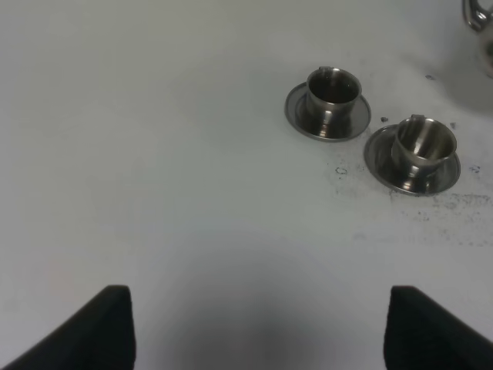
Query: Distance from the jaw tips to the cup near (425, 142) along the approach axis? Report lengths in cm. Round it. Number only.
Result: 34
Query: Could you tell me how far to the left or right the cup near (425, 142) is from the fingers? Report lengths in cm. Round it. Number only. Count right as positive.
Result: 17
